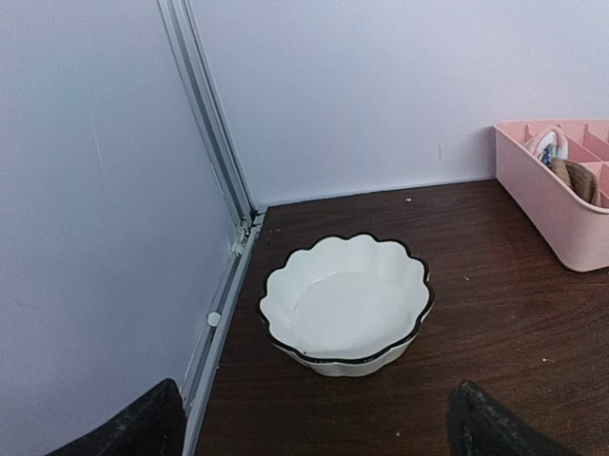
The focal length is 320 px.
lateral delta fingertips to the white scalloped glazed bowl at (344, 304) 2.6 centimetres to the right.
If the end effector travels 8 centimetres straight along where it's pointed, does it stop short of the white scalloped glazed bowl at (344, 304)? Yes.
